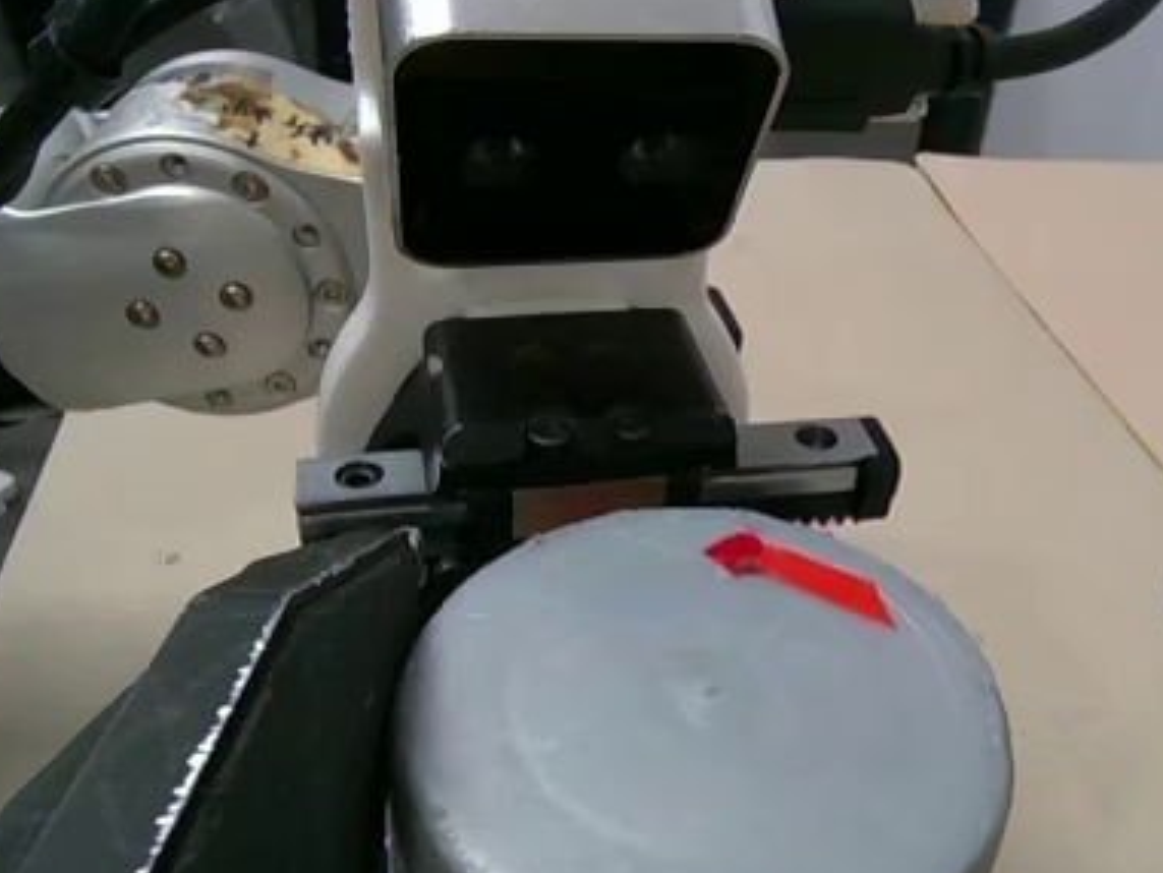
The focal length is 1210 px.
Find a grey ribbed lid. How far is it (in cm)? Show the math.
Location: (706, 801)
Edge pixels: (398, 779), (1008, 779)
Apparent span = 1008 - 398 = 610 px
Real span: about 4.4 cm
Distance from the camera = focal length * real span / apparent span = 1210 * 4.4 / 610 = 8.7 cm
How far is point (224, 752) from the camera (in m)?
0.063
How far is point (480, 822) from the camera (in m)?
0.080
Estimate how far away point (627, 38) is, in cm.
11.8
